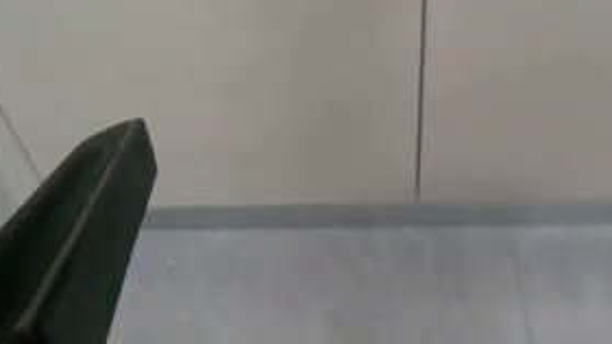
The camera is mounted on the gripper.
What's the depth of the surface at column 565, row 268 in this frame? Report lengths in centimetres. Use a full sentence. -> The distance between the lens and the surface at column 565, row 268 is 80.1 centimetres.
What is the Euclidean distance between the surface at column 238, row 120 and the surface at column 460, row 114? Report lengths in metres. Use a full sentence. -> distance from the surface at column 238, row 120 to the surface at column 460, row 114 is roughly 0.203 metres
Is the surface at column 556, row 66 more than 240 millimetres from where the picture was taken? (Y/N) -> Y
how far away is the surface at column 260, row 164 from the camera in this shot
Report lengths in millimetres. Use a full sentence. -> The range from the camera to the surface at column 260, row 164 is 707 millimetres.
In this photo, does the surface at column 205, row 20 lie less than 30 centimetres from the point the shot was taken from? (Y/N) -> N
